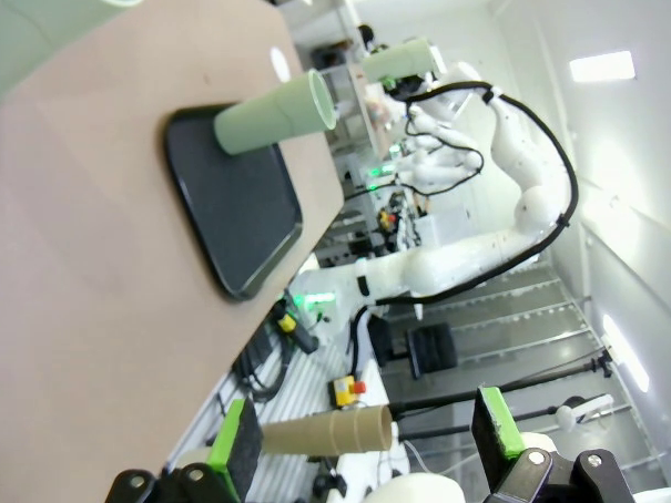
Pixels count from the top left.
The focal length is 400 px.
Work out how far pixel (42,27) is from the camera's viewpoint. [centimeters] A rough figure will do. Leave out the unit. 16
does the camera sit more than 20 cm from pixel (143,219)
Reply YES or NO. YES
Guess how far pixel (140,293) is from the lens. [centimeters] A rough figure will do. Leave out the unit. 36
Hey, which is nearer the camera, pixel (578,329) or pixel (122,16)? pixel (122,16)
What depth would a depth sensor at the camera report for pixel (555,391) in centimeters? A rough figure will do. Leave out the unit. 319
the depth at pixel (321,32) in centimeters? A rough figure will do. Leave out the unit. 391
